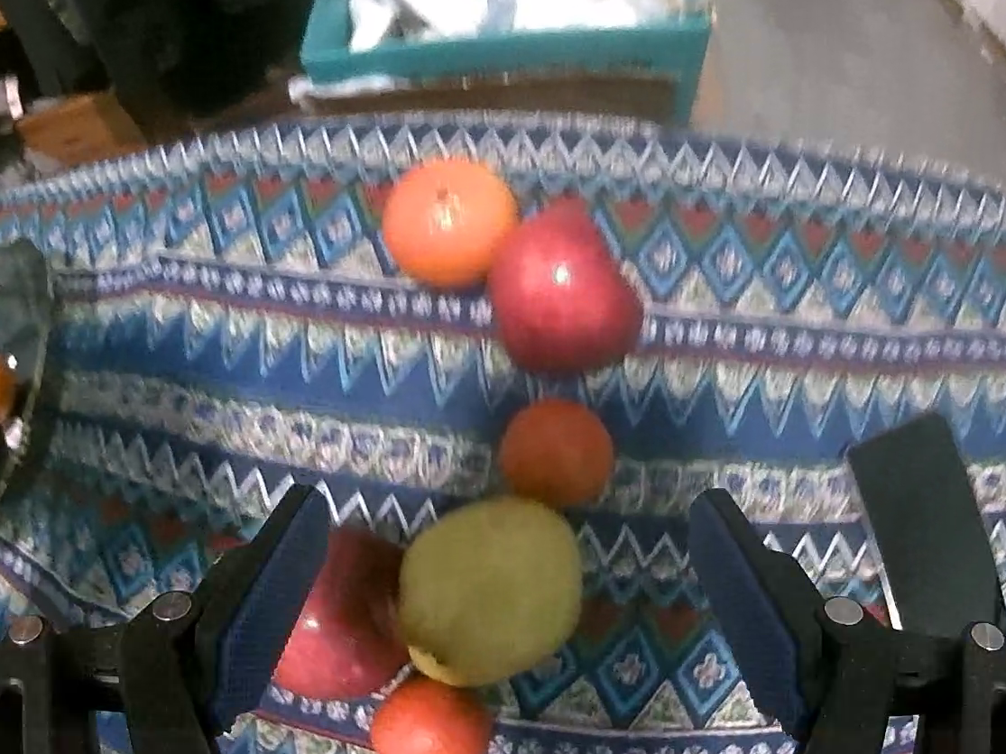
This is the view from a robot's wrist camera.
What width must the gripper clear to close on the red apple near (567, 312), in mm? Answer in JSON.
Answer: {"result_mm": 56}
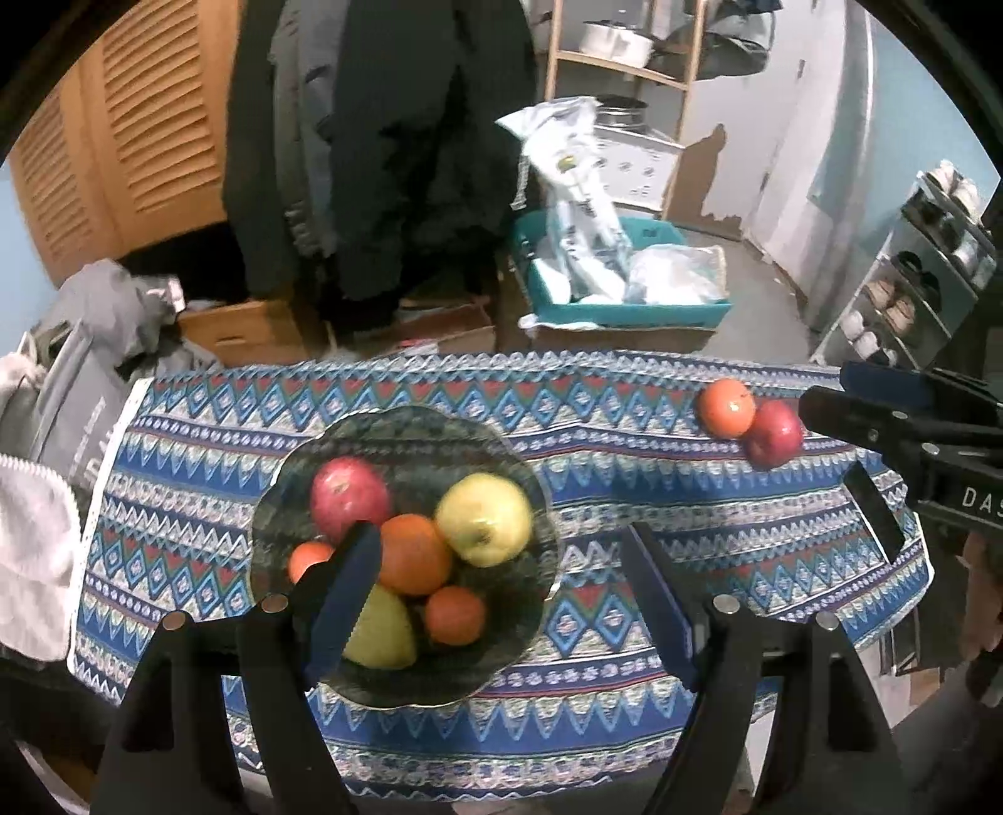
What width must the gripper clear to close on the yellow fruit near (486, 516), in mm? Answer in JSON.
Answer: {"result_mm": 63}
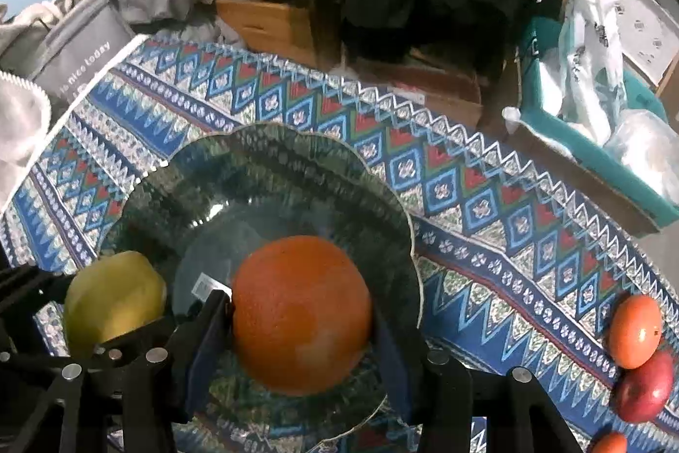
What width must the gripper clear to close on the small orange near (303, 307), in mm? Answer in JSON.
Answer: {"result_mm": 49}
